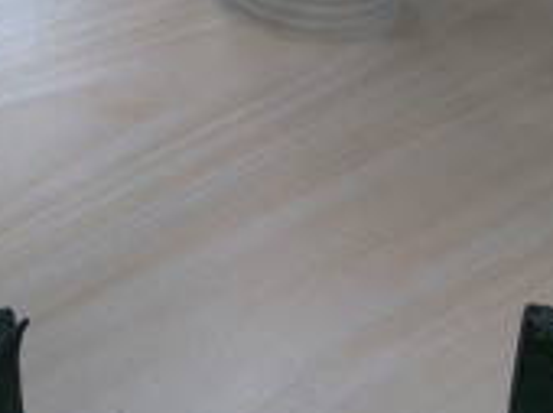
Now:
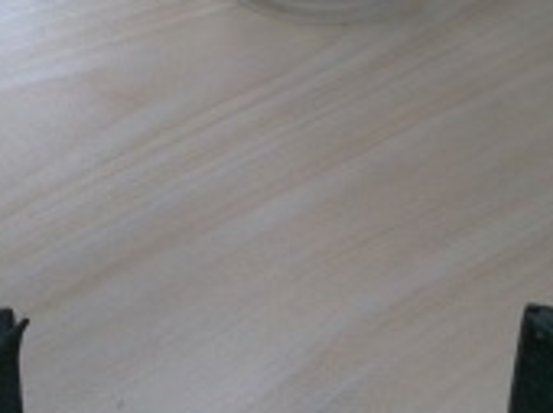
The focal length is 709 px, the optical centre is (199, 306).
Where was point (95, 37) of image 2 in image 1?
[96, 52]
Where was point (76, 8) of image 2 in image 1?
[77, 23]
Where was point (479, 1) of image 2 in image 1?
[475, 15]
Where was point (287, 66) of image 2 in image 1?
[286, 80]
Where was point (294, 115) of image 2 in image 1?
[292, 128]
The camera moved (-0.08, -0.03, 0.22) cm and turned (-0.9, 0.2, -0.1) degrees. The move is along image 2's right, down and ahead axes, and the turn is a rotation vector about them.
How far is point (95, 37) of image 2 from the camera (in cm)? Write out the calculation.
In image 1: (96, 52)
Lens distortion: small
With the camera's turn undone = (96, 52) rotated by (0.9, -0.2, 0.1) degrees = (93, 39)
Shift in x = 93 - 95 = -2 px, too small to triangulate
Depth: about 22.0 cm
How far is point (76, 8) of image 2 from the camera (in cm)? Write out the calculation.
In image 1: (77, 23)
Lens distortion: small
With the camera's turn undone = (77, 23) rotated by (0.9, -0.2, 0.1) degrees = (74, 10)
Shift in x = 74 - 76 = -2 px, too small to triangulate
Depth: about 22.8 cm
